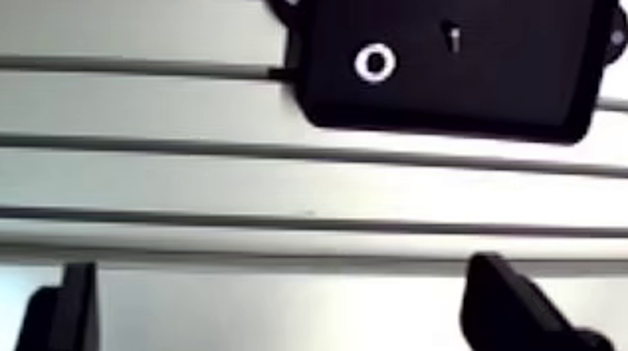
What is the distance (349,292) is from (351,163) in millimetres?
94

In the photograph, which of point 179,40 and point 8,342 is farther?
point 8,342

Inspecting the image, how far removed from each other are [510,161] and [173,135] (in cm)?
22.8

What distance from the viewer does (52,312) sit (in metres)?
0.136

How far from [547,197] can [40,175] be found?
346 millimetres

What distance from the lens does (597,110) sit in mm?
506

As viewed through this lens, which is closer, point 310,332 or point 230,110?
point 230,110

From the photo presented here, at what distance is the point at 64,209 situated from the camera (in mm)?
462

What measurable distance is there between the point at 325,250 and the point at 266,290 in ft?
0.156

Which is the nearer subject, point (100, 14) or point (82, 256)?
point (100, 14)

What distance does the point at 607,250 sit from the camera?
0.564m

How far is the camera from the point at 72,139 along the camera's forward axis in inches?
17.51

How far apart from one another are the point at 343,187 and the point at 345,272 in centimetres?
6.2

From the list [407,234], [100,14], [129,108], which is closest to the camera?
[100,14]

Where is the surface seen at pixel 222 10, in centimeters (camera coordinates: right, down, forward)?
(-5.0, -9.3, 42.4)

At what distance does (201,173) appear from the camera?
1.531 ft

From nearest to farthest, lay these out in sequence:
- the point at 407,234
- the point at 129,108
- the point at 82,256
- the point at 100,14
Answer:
the point at 100,14, the point at 129,108, the point at 82,256, the point at 407,234

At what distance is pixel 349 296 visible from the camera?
521mm

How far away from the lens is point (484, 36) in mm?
460

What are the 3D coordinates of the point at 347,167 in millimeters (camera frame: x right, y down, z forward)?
(21, -5, 485)

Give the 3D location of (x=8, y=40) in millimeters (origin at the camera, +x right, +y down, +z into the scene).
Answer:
(-172, -78, 404)

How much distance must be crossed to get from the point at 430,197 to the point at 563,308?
15.9 cm

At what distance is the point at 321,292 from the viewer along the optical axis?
514mm
